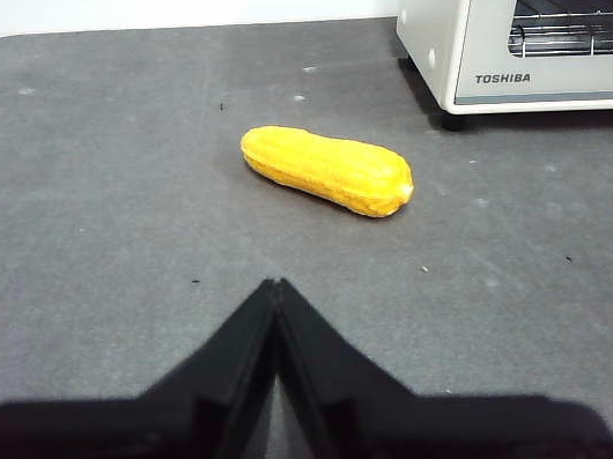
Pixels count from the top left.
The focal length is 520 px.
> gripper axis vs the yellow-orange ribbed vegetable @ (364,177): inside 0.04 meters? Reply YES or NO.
NO.
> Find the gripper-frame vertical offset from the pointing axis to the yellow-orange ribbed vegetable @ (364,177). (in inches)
You'd move 1.4 inches down.
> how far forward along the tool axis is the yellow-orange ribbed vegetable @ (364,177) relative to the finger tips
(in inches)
8.0 inches or so.
